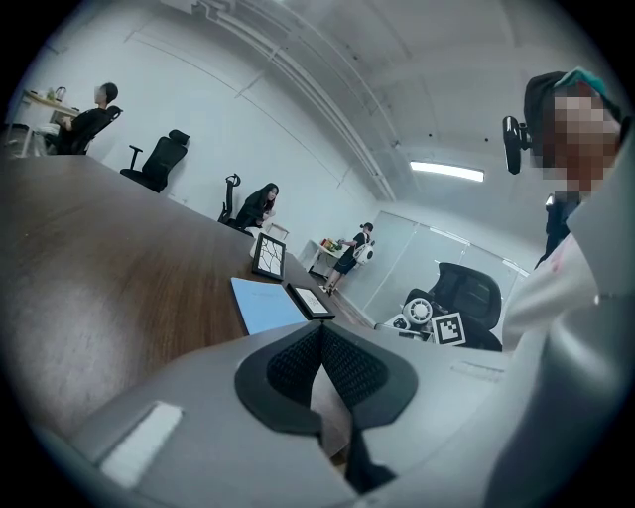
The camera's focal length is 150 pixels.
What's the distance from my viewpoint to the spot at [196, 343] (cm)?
About 15.1 centimetres

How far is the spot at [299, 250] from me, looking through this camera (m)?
About 3.202 metres

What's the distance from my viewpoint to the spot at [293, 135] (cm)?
About 217.3 centimetres

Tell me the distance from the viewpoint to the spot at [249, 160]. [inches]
About 79.1 inches

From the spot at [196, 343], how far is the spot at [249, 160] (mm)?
About 2580 millimetres

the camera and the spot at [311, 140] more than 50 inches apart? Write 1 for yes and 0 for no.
1

